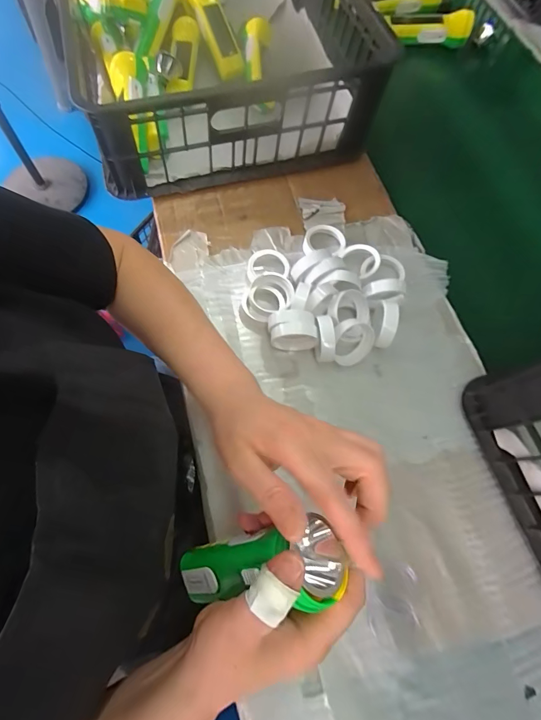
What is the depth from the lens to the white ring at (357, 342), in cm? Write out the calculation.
Edge pixels: (352, 318), (352, 366)
Actual span across the view ≈ 5.3 cm
Apparent span = 366 − 318 = 48 px
Focal length ≈ 350 px
Distance from the camera = focal length × actual span ÷ apparent span = 350 × 5.3 ÷ 48 = 38.6 cm
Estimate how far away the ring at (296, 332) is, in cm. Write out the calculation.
Edge pixels: (267, 329), (317, 329)
Actual span across the view ≈ 5.7 cm
Apparent span = 317 − 267 = 50 px
Distance from the camera = focal length × actual span ÷ apparent span = 350 × 5.7 ÷ 50 = 39.9 cm
